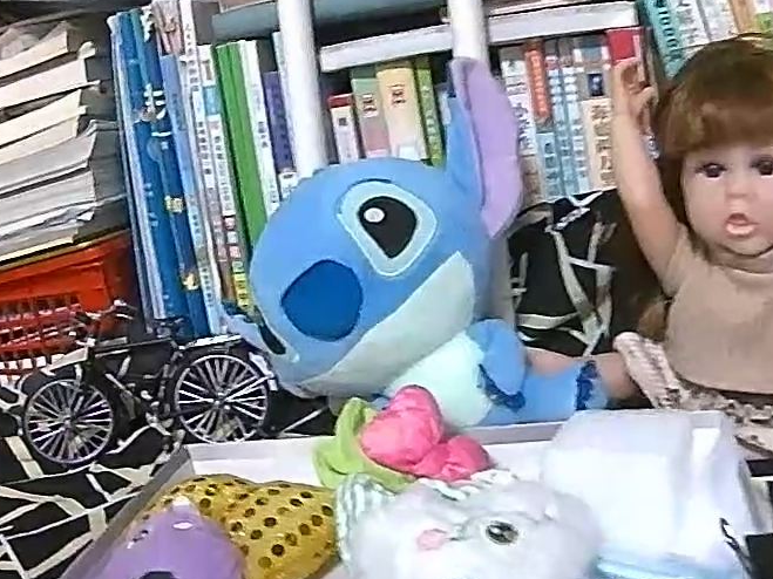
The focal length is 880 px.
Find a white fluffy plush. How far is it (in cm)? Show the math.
Position in the image: (481, 558)
Edges: (345, 562), (598, 549)
Span in pixels = sqrt((598 - 345)^2 + (562 - 549)^2) = 253 px
Physical span: about 9.3 cm
Distance from the camera = focal length * physical span / span in pixels = 880 * 9.3 / 253 = 32.3 cm
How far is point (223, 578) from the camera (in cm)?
35.7
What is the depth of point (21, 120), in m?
0.547
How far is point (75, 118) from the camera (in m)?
0.539
